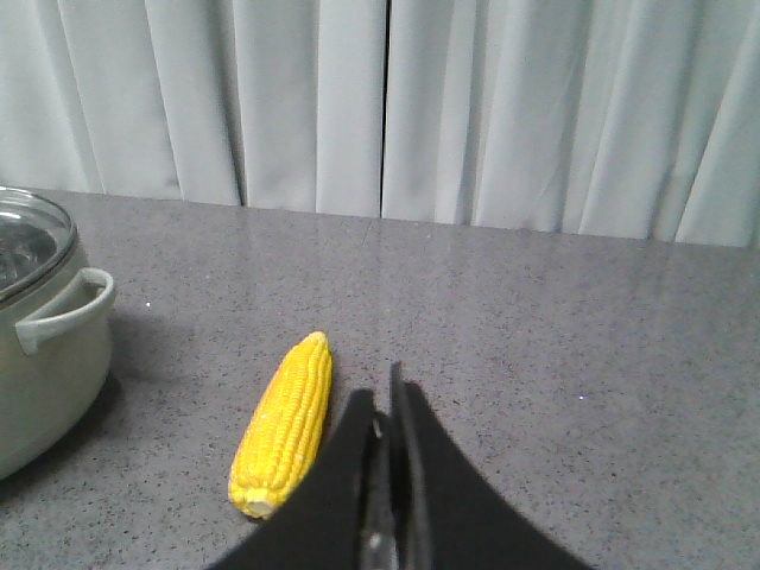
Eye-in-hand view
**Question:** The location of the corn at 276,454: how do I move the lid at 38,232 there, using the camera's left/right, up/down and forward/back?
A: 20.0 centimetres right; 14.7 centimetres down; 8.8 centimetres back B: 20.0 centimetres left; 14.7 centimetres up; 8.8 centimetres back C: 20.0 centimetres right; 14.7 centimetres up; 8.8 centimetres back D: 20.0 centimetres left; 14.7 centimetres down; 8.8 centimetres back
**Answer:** A

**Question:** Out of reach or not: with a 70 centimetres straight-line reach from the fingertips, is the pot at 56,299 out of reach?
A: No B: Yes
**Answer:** A

